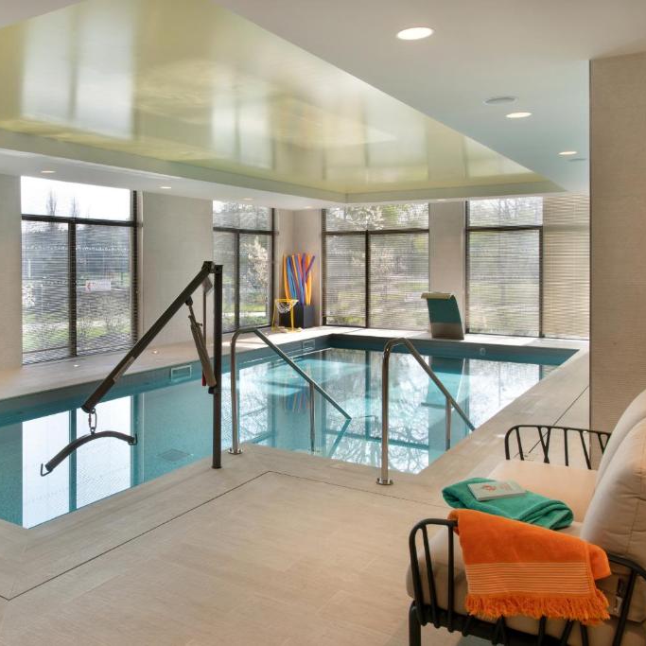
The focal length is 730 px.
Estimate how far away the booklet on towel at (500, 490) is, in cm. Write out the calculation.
Edge pixels: (472, 495), (521, 487)
Physical span ≈ 17.7 cm
Span in the image = sqrt((521 - 472)^2 + (495 - 487)^2) = 50 px
Distance = focal length * physical span / span in the image = 730 * 17.7 / 50 = 258.4 cm
